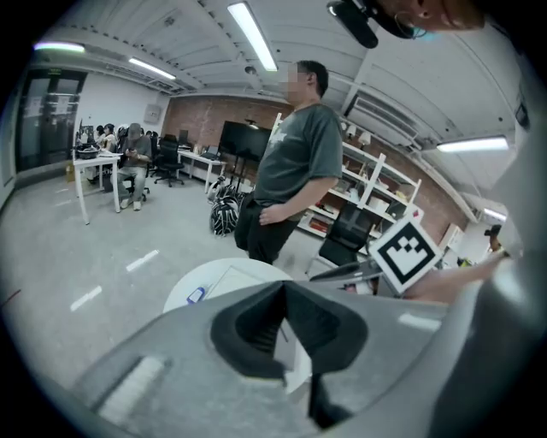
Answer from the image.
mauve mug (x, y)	Mauve mug not visible
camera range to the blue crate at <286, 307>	Can't see any blue crate
table pixel	<192, 287>
range the person at <296, 170> to point <177, 304>	0.65 m
